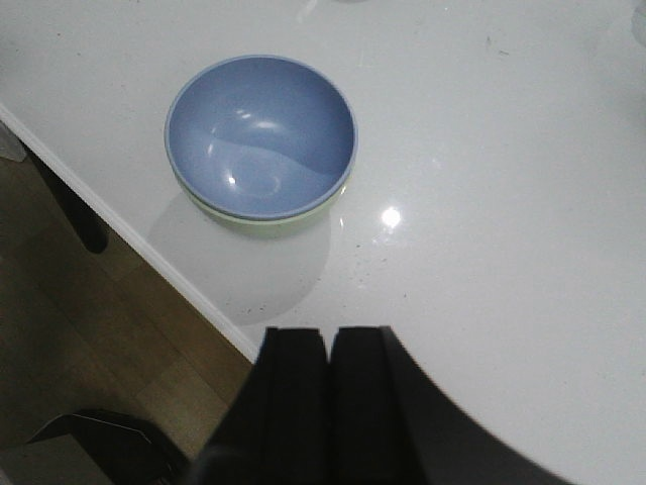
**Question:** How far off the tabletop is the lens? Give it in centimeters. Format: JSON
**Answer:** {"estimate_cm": 34.3}

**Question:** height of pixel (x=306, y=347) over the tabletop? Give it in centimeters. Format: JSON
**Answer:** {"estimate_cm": 24.1}

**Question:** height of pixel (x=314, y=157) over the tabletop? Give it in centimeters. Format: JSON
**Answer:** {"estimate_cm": 2.8}

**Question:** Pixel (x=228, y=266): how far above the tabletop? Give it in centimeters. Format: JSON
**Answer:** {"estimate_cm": 0.0}

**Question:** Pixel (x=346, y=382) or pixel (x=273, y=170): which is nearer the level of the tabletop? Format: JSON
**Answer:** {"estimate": "pixel (x=273, y=170)"}

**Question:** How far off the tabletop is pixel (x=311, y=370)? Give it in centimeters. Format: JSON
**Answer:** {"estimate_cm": 24.7}

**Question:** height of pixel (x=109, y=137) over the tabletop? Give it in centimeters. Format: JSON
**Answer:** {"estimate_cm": 0.0}

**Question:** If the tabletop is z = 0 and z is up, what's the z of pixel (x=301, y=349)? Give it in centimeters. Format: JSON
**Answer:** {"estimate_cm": 24.2}

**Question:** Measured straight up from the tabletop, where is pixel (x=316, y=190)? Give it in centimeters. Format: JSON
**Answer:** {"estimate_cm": 2.7}

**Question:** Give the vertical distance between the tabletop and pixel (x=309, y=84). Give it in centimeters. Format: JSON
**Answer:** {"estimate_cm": 7.0}

